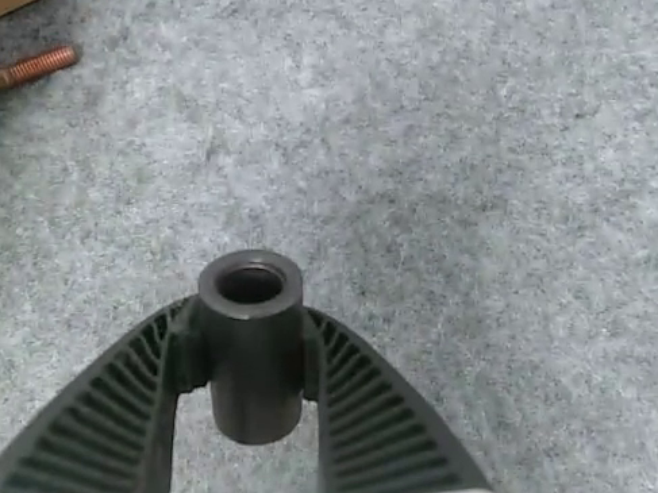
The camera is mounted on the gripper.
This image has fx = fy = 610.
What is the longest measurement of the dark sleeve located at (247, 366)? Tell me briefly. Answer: Roughly 43 mm.
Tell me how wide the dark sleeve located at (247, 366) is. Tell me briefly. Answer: Approximately 20 mm.
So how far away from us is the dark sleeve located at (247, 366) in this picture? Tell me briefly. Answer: About 119 mm.
